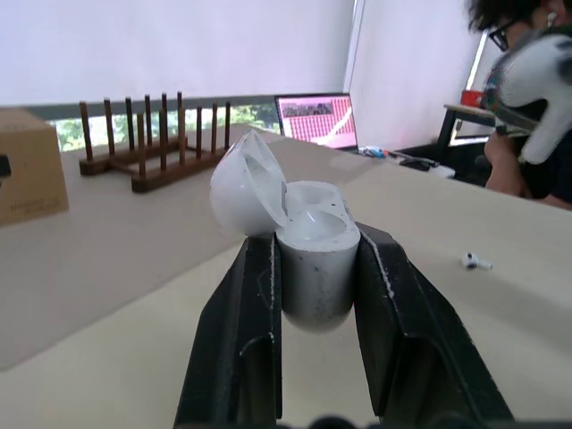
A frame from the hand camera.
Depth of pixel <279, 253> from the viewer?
Approximately 8.1 centimetres.

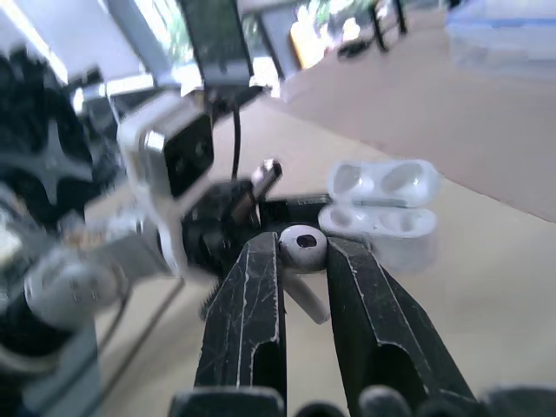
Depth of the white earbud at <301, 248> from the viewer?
Approximately 9.5 centimetres.

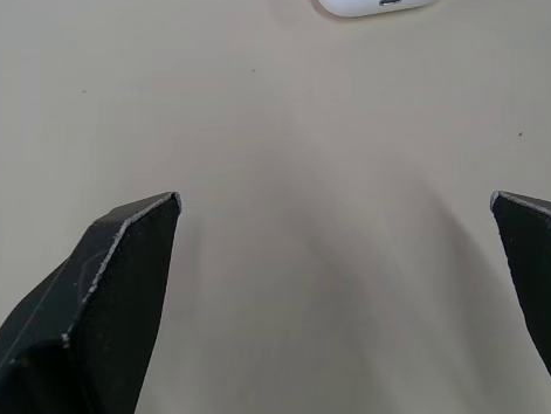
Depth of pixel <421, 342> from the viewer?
Approximately 10.8 centimetres.

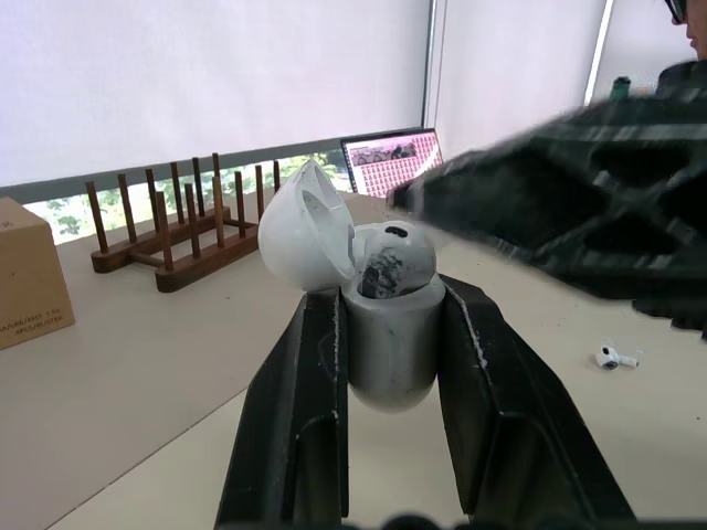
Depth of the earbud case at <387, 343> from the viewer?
Approximately 8.0 centimetres.

